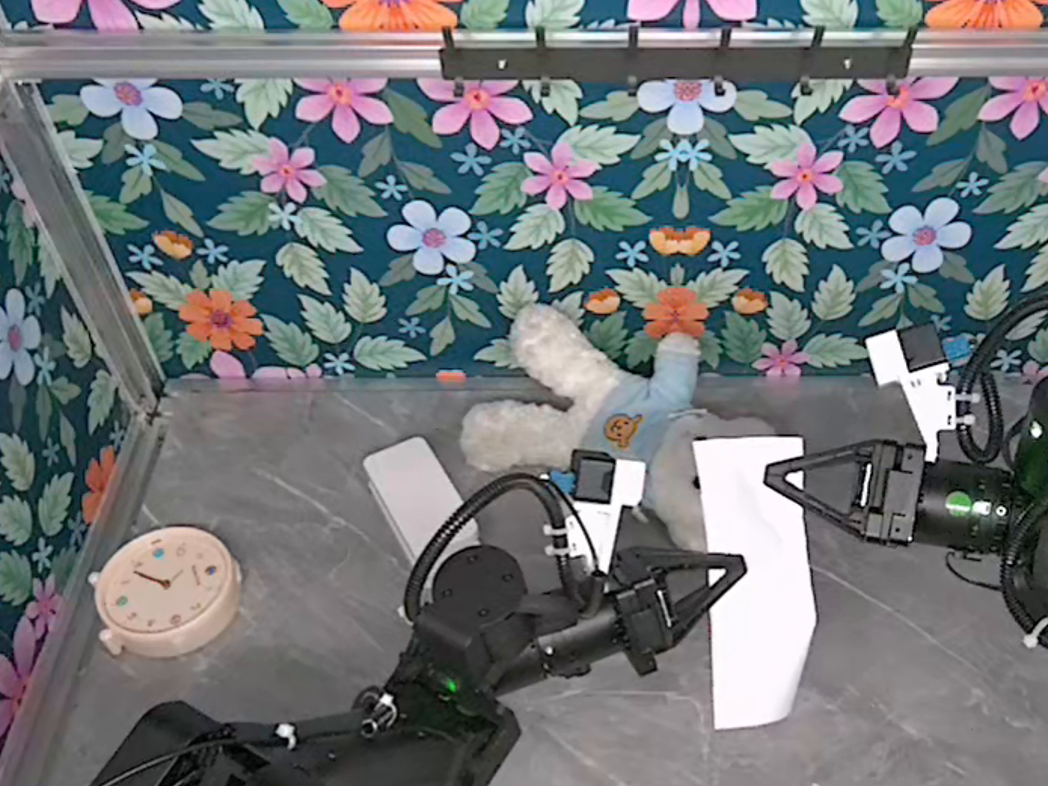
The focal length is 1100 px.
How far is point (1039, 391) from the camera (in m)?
0.638
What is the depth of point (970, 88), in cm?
99.5
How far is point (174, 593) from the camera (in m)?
1.027
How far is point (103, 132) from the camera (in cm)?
102.1
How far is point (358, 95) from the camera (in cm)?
99.4
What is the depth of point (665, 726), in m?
0.970
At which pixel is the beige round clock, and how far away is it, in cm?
(162, 590), 102.3 cm
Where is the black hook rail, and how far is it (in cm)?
(542, 62), 93.5 cm
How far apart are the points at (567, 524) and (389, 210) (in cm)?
49.5
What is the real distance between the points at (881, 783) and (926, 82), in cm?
62.0
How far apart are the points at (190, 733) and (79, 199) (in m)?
0.759
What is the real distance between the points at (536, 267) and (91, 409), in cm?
49.5
